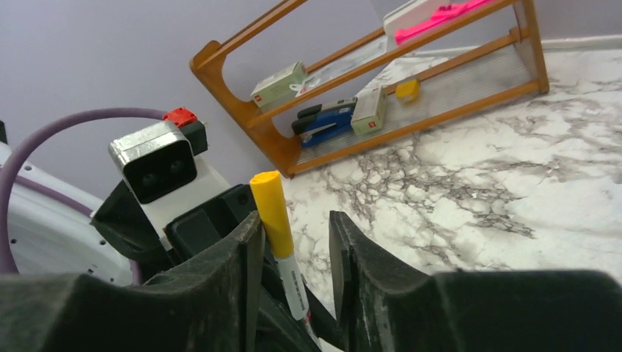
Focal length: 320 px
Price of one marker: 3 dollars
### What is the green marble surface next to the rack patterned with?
The marble surface is white rather than green, and it has grey-brown veins.

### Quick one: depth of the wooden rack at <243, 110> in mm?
624 mm

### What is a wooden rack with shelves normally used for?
It is normally used to store and organise small items.

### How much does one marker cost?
One marker costs 3 dollars.

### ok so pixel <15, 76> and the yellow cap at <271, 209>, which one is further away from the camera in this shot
Pixel <15, 76>

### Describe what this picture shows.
A gripper's dark fingers are near a slim white item with a yellow end, with a second robot gripper behind it and a wooden rack of small items on a marble-patterned surface.

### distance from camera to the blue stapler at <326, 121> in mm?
694 mm

